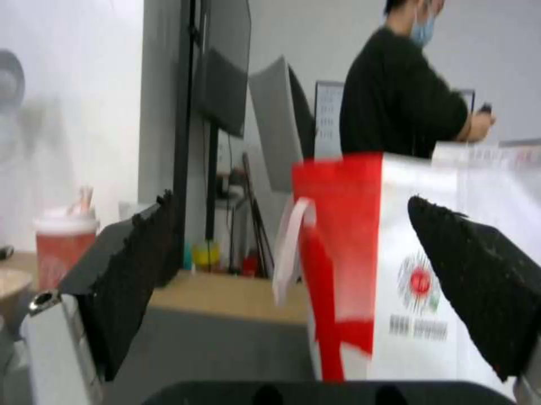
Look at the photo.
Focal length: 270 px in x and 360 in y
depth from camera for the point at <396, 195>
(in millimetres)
285
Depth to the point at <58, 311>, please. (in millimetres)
63
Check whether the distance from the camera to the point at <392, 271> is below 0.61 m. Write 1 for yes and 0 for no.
1
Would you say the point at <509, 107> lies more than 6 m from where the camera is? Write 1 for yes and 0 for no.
0
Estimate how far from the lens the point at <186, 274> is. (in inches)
33.8
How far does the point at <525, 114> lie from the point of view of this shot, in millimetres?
2641
